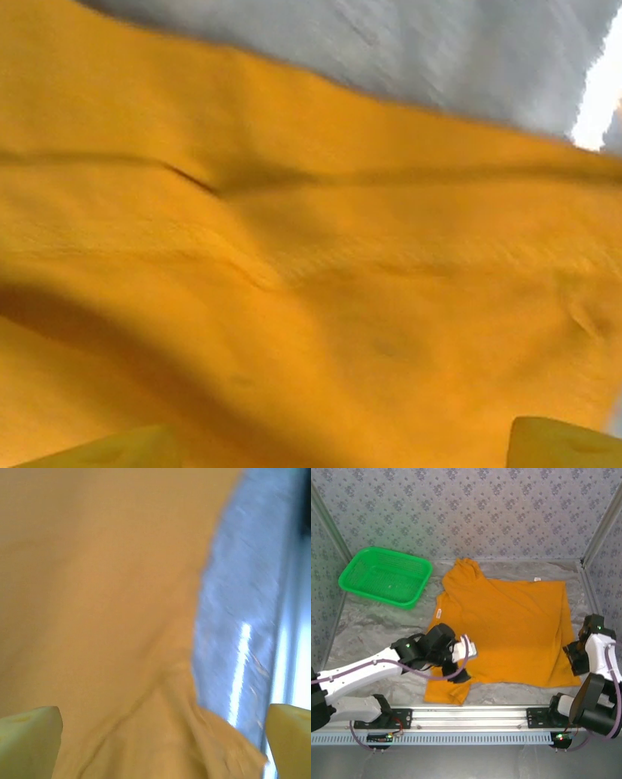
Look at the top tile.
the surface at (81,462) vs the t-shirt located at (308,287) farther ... the t-shirt located at (308,287)
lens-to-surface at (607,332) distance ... 13.6 centimetres
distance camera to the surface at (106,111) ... 13.0 centimetres
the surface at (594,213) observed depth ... 12.6 centimetres
